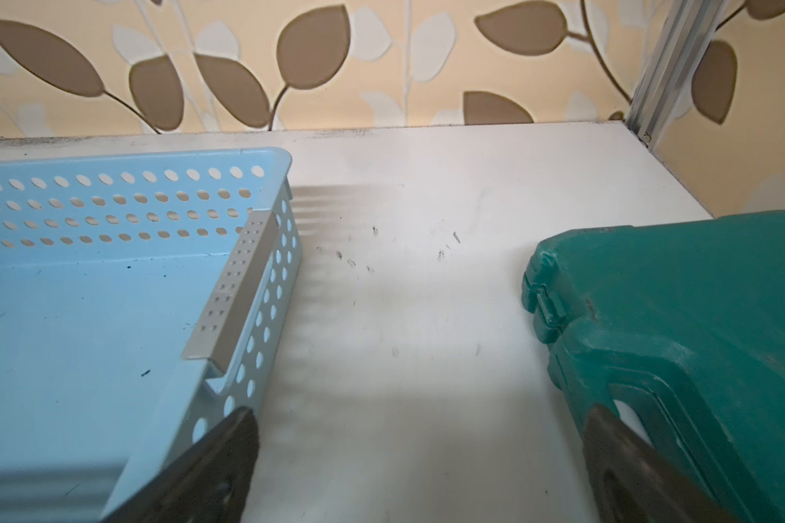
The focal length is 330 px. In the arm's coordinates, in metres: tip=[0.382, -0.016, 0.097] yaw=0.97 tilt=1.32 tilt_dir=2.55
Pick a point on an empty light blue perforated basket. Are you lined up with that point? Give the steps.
Empty light blue perforated basket: at (117, 162)
Spot straight below the gripper: (416, 511)
Offset right in the image ≈ -0.195 m
Offset up in the image ≈ 0.155 m
Image right, in the arm's axes = (cos(yaw), sin(yaw)) = (cos(0.97), sin(0.97)) = (0.565, 0.825)
Image up, in the arm's axes = (-sin(yaw), cos(yaw)) = (-0.825, 0.565)
Move = offset right · image right + offset up · image up = -0.195 · (0.565, 0.825) + 0.155 · (-0.825, 0.565) = (-0.238, -0.073) m
Goal = tip + move = (0.382, -0.016) + (-0.238, -0.073) = (0.144, -0.089) m
Length of the move = √((-0.238)² + (-0.073)²) = 0.249 m
Lined up (within 0.02 m)? 0.249 ≥ 0.02, so no
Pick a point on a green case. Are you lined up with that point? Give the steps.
Green case: at (722, 317)
Spot straight below the gripper: (416, 511)
Offset right in the image ≈ 0.147 m
Offset up in the image ≈ 0.057 m
Image right, in the arm's axes = (cos(yaw), sin(yaw)) = (cos(0.97), sin(0.97)) = (0.565, 0.825)
Image up, in the arm's axes = (-sin(yaw), cos(yaw)) = (-0.825, 0.565)
Move = offset right · image right + offset up · image up = 0.147 · (0.565, 0.825) + 0.057 · (-0.825, 0.565) = (0.036, 0.153) m
Goal = tip + move = (0.382, -0.016) + (0.036, 0.153) = (0.418, 0.137) m
Length of the move = √(0.036² + 0.153²) = 0.157 m
Lined up (within 0.02 m)? 0.157 ≥ 0.02, so no
